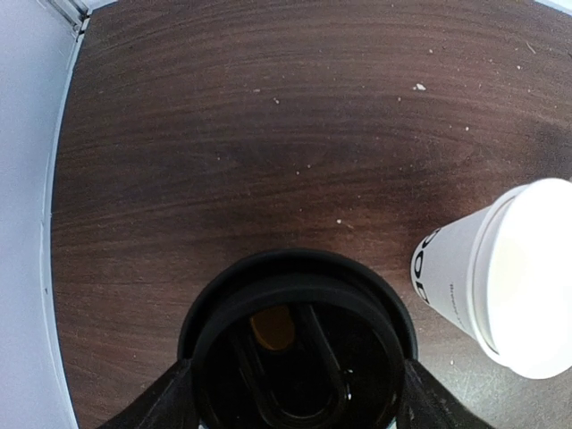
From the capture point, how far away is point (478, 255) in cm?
10.2

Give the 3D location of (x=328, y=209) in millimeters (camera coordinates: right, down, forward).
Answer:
(26, -10, 224)

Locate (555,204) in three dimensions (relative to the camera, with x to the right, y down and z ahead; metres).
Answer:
(0.114, -0.008, 0.097)

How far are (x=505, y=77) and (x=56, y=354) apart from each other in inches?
21.19

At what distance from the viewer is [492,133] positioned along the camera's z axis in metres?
0.225

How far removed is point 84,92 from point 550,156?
19.18 inches

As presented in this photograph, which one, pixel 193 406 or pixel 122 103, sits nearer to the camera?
pixel 193 406

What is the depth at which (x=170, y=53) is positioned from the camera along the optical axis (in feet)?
0.801

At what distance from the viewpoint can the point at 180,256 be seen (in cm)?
22.5

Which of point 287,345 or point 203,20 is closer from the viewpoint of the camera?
point 287,345

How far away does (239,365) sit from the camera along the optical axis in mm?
88

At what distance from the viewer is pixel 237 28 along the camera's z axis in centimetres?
24.4

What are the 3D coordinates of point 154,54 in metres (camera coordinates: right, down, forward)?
(-0.140, -0.169, 0.245)

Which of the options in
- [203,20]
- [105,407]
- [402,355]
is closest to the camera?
[402,355]

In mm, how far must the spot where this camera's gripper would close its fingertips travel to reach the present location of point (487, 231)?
91

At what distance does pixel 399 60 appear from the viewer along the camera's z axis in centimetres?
23.5

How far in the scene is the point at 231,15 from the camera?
0.246 meters

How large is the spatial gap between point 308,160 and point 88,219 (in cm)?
20.5

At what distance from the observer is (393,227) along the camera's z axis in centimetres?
22.1

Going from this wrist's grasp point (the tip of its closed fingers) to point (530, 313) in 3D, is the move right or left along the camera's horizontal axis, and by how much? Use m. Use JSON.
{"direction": "right", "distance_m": 0.096}

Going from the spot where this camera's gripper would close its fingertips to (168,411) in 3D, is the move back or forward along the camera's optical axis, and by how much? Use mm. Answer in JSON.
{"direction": "back", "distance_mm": 22}

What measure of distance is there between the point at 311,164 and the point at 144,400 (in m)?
0.196

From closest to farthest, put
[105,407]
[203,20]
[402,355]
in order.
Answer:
[402,355] → [105,407] → [203,20]

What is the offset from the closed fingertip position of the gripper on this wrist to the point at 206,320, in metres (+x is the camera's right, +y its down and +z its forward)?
(-0.031, -0.020, 0.003)

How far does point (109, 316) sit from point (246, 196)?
0.163 m

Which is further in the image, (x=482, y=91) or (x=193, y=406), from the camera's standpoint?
(x=482, y=91)

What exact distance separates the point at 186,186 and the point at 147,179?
3.8 centimetres
